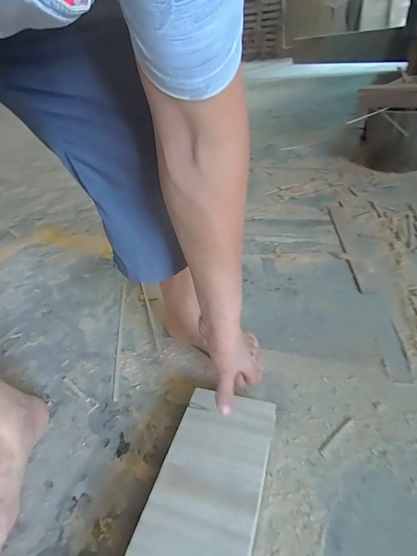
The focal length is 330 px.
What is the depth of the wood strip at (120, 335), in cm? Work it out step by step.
Edge pixels: (124, 283), (114, 402)
True span ≈ 29.3 cm
Span in the image = √((124 - 114)² + (402 - 283)²) = 119 px
Distance from the camera = focal length · true span / span in the image = 330 · 29.3 / 119 = 81.3 cm
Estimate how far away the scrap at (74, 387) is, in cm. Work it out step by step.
Edge pixels: (63, 377), (87, 400)
True span ≈ 6.9 cm
Span in the image = √((87 - 63)² + (400 - 377)²) = 33 px
Distance from the camera = focal length · true span / span in the image = 330 · 6.9 / 33 = 69.0 cm
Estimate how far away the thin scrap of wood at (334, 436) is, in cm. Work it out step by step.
Edge pixels: (349, 417), (319, 453)
True span ≈ 8.0 cm
Span in the image = √((349 - 319)² + (453 - 417)²) = 47 px
Distance from the camera = focal length · true span / span in the image = 330 · 8.0 / 47 = 56.2 cm
